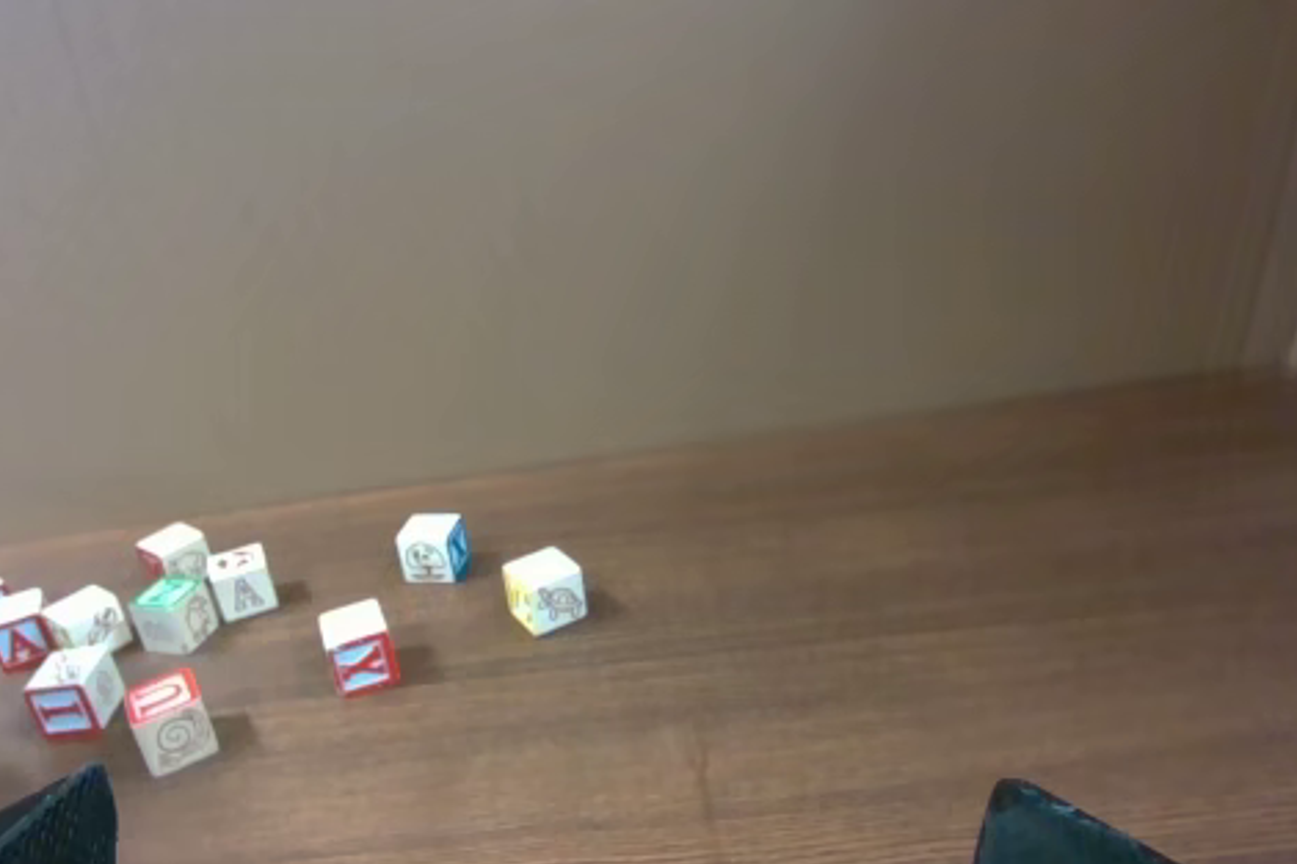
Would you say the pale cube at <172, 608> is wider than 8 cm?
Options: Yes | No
No
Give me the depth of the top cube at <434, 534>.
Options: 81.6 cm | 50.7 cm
50.7 cm
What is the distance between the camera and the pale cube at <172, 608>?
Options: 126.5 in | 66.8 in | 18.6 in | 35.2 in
18.6 in
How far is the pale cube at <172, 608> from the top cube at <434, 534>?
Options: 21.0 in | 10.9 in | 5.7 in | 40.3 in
5.7 in
